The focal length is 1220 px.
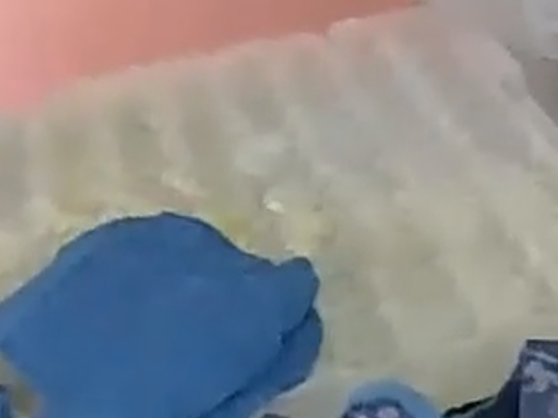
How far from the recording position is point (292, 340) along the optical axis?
1.841ft

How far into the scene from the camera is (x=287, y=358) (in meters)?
0.553

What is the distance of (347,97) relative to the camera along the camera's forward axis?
783 millimetres

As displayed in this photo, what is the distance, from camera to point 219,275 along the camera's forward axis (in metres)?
0.606

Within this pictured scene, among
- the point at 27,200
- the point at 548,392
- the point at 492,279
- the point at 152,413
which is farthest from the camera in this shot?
the point at 27,200

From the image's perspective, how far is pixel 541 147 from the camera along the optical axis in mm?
679

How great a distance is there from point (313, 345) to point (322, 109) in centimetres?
25.1

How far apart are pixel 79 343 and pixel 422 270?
0.171 meters

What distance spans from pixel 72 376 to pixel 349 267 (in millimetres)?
151

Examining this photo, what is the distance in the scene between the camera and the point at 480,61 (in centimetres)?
78.1

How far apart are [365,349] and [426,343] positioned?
0.029m

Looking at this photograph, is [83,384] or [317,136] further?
[317,136]

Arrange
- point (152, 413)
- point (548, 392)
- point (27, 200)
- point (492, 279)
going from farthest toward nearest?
1. point (27, 200)
2. point (492, 279)
3. point (152, 413)
4. point (548, 392)

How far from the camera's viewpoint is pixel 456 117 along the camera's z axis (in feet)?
2.406

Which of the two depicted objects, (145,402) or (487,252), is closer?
(145,402)

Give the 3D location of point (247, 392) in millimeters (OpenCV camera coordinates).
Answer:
(-13, 80, 535)

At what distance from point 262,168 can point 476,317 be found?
0.200 meters

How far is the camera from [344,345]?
57.7 centimetres

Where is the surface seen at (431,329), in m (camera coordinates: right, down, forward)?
(0.072, 0.057, 0.570)

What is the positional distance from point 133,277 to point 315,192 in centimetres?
12.7

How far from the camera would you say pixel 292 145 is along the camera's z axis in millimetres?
745

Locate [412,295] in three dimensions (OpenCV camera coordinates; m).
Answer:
(0.065, 0.042, 0.594)
